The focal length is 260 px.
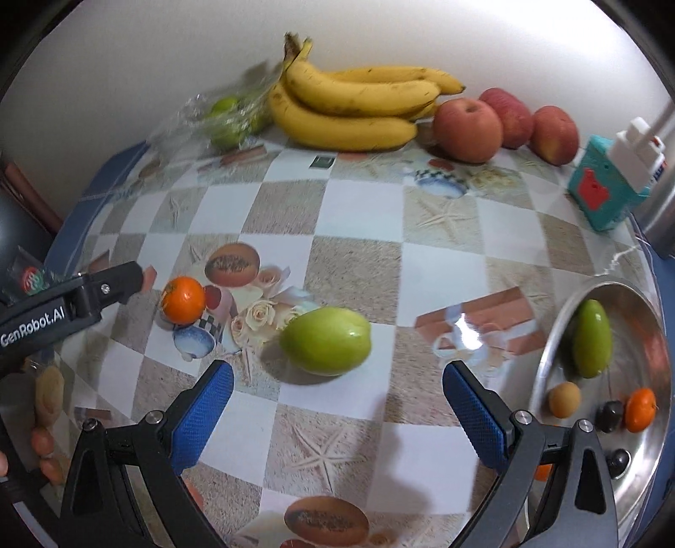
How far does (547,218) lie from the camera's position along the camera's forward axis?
181mm

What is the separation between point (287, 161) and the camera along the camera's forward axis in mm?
242

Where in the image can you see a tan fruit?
(564, 399)

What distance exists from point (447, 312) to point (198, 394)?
0.494 feet

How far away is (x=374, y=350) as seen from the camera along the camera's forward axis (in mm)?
159

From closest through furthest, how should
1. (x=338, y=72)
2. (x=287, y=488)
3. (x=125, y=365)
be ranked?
(x=287, y=488), (x=125, y=365), (x=338, y=72)

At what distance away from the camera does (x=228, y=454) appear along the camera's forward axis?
13.9cm

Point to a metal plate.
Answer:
(561, 337)

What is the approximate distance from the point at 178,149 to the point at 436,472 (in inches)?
18.38

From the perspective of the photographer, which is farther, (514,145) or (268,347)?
(514,145)

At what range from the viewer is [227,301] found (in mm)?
187

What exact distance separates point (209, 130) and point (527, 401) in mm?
407

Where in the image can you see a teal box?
[603,186]

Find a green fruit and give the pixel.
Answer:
[594,344]

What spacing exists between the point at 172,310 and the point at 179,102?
1.392 ft

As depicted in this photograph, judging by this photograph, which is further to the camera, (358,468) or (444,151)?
(444,151)

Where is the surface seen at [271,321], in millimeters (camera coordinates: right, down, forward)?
(-45, 22, 175)

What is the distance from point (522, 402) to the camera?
129 millimetres

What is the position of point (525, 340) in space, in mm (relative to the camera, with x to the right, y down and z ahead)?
(133, 36, 145)

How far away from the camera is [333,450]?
136 millimetres

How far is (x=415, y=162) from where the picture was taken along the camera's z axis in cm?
22.3
